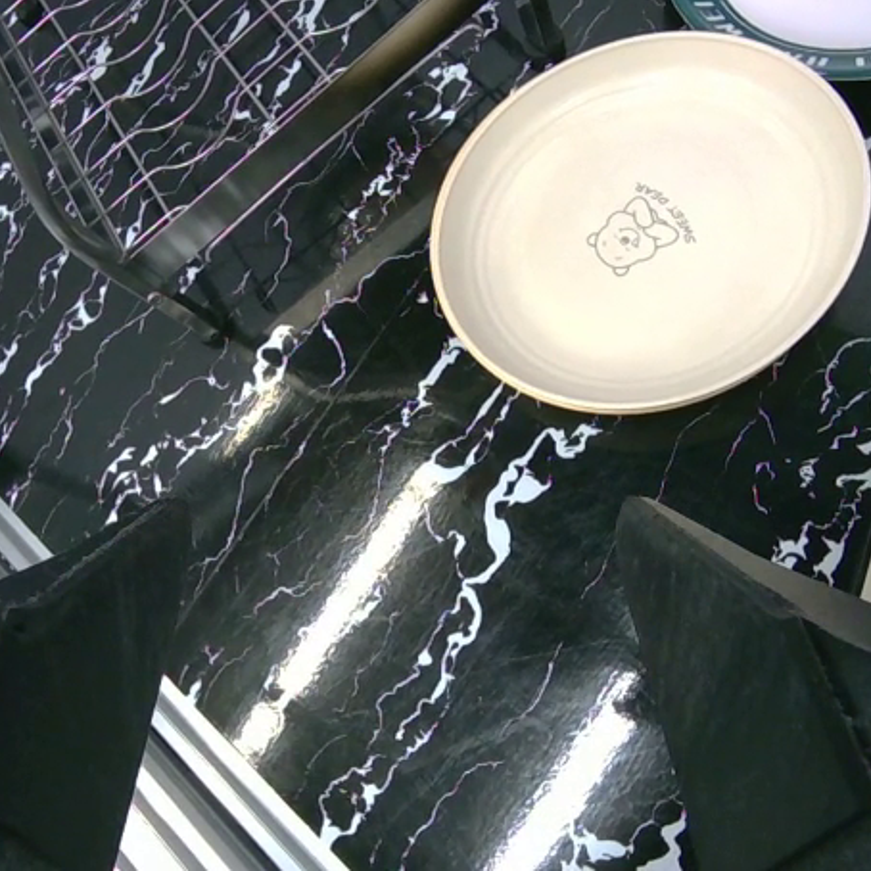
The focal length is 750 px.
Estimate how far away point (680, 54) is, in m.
0.37
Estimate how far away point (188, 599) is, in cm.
42.7
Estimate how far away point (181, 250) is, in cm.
41.2
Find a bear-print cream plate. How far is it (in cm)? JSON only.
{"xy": [653, 217], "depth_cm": 37.2}
